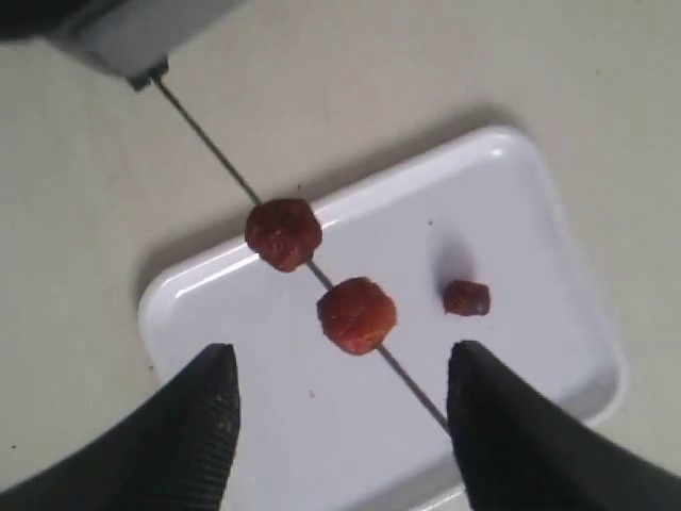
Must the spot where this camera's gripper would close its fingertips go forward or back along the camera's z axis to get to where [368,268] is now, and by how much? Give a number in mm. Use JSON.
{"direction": "forward", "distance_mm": 205}

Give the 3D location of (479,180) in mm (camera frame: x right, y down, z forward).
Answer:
(89, -34, 331)

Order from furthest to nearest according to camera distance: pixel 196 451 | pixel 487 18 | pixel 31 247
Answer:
pixel 487 18 → pixel 31 247 → pixel 196 451

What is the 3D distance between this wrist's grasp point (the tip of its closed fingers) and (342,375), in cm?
21.0

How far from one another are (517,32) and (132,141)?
0.247m

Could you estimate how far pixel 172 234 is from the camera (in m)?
0.316

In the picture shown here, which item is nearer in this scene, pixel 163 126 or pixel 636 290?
pixel 163 126

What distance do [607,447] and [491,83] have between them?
0.292 metres

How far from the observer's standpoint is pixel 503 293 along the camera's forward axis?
1.094ft

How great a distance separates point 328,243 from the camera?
323 millimetres

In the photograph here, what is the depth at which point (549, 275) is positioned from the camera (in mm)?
336

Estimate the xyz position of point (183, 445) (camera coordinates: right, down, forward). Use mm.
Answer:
(-24, 33, 83)

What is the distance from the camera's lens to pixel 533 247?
13.19 inches

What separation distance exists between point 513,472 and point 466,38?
0.985 ft

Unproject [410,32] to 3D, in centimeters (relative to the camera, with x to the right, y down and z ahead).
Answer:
(4.4, -12.6, 32.8)

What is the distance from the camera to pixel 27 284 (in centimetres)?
30.8

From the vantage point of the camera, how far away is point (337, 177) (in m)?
0.325

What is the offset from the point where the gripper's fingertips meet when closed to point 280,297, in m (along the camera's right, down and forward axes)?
(-0.037, 0.005, 0.200)

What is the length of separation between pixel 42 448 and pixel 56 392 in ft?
0.110

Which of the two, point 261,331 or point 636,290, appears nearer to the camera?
point 261,331

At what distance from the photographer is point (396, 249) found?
327mm

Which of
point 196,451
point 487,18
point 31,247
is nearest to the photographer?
point 196,451

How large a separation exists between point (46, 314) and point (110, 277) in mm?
41

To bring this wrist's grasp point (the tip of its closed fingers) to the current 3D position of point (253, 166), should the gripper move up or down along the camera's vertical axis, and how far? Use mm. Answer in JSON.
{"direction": "up", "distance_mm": 75}

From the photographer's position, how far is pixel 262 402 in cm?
31.9

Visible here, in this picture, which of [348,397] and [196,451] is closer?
[196,451]

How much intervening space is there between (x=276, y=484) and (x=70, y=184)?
0.217 metres
